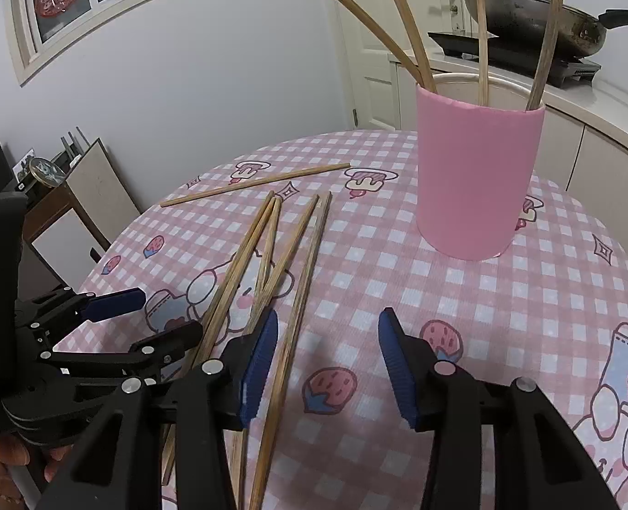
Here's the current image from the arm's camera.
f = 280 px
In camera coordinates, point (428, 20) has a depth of 67.8cm.
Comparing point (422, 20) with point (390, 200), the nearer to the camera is point (390, 200).
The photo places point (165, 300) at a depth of 20.2cm.
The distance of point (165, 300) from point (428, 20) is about 110.2cm.
